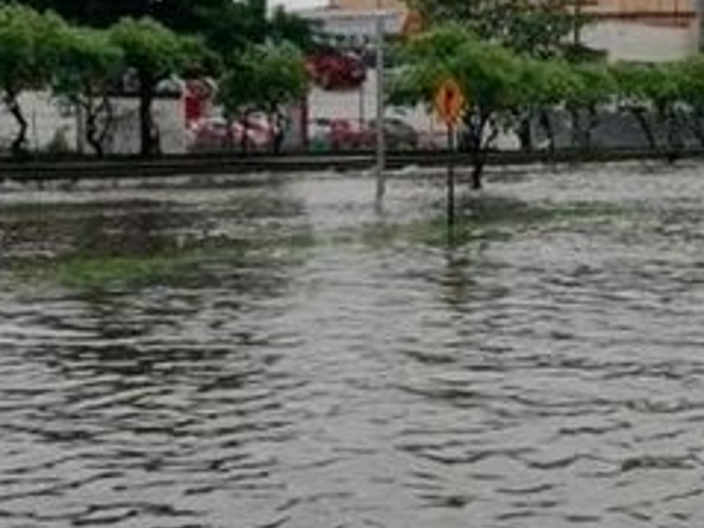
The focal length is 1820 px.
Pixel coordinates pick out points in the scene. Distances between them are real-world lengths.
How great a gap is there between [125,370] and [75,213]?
778 inches

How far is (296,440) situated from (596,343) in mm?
5021

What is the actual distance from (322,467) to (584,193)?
110 ft

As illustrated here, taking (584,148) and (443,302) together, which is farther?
(584,148)

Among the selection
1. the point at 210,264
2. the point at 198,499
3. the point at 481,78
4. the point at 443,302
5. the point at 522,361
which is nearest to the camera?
the point at 198,499

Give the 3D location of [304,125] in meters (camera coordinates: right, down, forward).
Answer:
(-1.97, -5.78, 75.81)

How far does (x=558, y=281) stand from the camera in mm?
20142

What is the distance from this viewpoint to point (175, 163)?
55.4 meters

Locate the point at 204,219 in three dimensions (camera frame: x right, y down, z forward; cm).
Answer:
(-251, -75, 3085)

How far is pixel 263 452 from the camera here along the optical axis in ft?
32.8

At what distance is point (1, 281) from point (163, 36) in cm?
3835

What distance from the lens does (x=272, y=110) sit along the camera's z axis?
64.5 m

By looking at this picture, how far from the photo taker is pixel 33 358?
13.7 m

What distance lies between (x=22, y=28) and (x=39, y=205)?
15.8m

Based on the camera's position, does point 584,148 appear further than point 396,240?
Yes

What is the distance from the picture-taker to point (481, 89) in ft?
168

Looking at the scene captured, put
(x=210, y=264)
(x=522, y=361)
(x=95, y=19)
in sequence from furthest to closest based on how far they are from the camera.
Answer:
(x=95, y=19)
(x=210, y=264)
(x=522, y=361)

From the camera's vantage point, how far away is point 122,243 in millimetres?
25354

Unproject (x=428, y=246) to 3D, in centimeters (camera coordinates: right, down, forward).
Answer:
(105, -24, 2496)

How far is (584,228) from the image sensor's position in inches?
1151

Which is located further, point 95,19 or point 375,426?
point 95,19

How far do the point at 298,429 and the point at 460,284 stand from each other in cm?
903

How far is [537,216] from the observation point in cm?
3231
